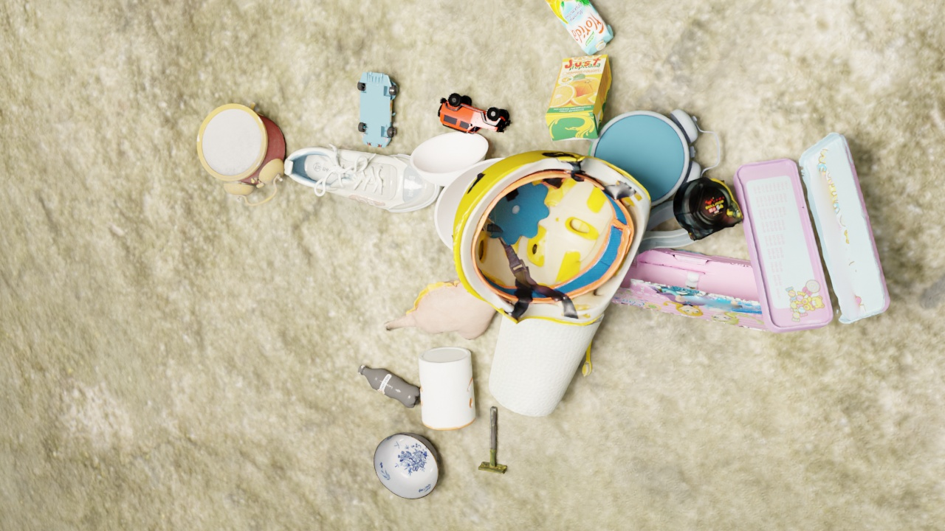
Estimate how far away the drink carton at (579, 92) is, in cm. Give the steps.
Opposite edges: (589, 55), (568, 139)
Real size across the view ≈ 10.9 cm
Size in the image = sqrt((589 - 568)^2 + (139 - 55)^2) = 87 px
Focal length ≈ 680 px
Distance from the camera = focal length * real size / size in the image = 680 * 10.9 / 87 = 85.2 cm
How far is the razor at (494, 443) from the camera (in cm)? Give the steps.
Opposite edges: (496, 406), (484, 470)
Real size across the view ≈ 10.2 cm
Size in the image = sqrt((496 - 484)^2 + (470 - 406)^2) = 65 px
Distance from the camera = focal length * real size / size in the image = 680 * 10.2 / 65 = 106.7 cm
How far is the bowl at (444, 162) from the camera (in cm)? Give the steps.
Opposite edges: (420, 175), (479, 134)
Real size across the view ≈ 10.1 cm
Size in the image = sqrt((479 - 420)^2 + (175 - 134)^2) = 72 px
Distance from the camera = focal length * real size / size in the image = 680 * 10.1 / 72 = 95.4 cm
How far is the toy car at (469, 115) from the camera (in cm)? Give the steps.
Opposite edges: (440, 102), (510, 123)
Real size across the view ≈ 10.2 cm
Size in the image = sqrt((510 - 440)^2 + (123 - 102)^2) = 73 px
Distance from the camera = focal length * real size / size in the image = 680 * 10.2 / 73 = 95.0 cm
